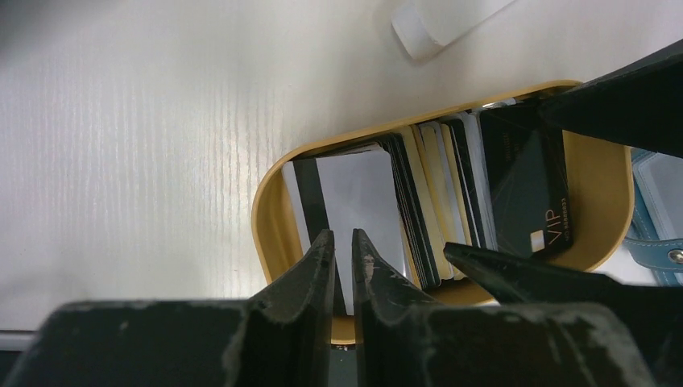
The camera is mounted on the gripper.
**Question:** Find the tray. Give the pixel, then the depth in m. Write "can't see it" for anything that's not in the picture.
**Answer:** (270, 210), 0.173 m

**Question:** dist pixel (341, 233) to pixel (601, 127)? (in m)
**Answer:** 0.130 m

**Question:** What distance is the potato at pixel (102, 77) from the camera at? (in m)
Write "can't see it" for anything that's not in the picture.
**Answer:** can't see it

